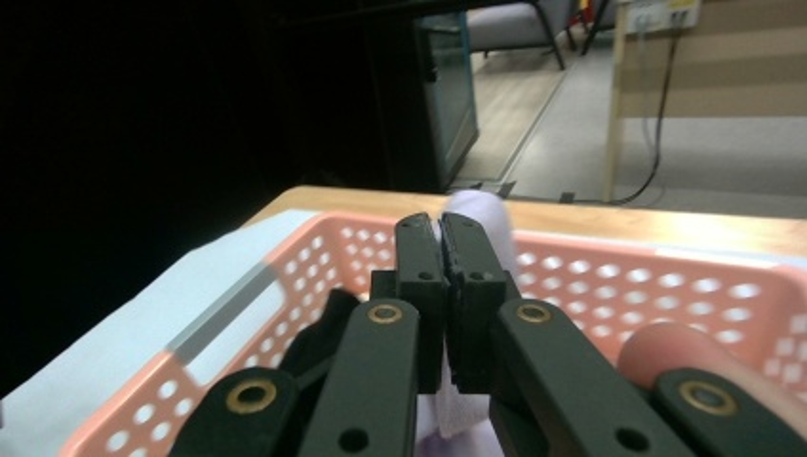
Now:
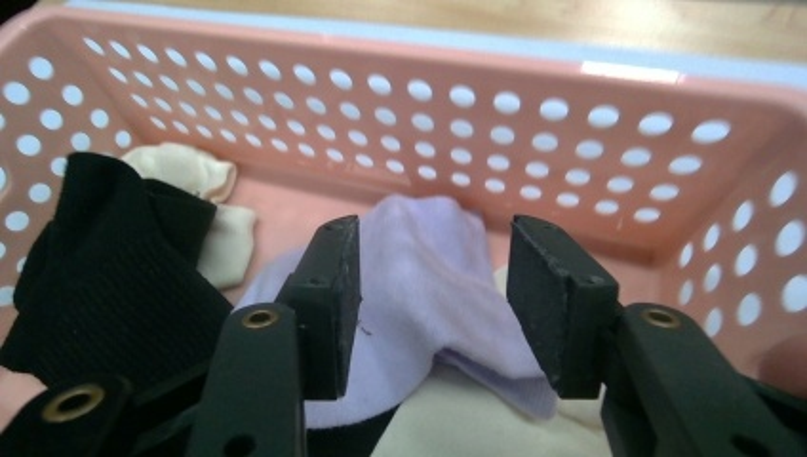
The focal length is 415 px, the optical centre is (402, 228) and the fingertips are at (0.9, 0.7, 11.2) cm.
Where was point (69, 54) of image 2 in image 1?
[330, 236]
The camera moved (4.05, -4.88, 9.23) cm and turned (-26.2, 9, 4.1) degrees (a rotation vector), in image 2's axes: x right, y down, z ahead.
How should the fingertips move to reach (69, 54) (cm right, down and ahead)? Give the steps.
Match in image 1: (330, 236)
Lens distortion: small
Without the rotation = (330, 236) rotated by (26.2, -9, -4.1) degrees = (241, 38)
Shift in x = 241 - 69 = 172 px
Pixels from centre = 241 - 402 = -161 px
Depth = (focal length * move right - pixels from centre * move ahead) / shift = (415 * 4.05 - (-161) * 9.23) / 172 = (1680.75 - (-1486.03)) / 172 = 3166.78 / 172 = 18.4 cm
Right of the camera ≈ -14.9 cm
Down from the camera ≈ -7.8 cm
From the fingertips = (right, down, depth) - fingertips = (-14.9, -7.8, 18.4) - (0.9, 0.7, 11.2) = (-15.8, -8.5, 7.2) cm
Would the fingertips close on that exact spot? no
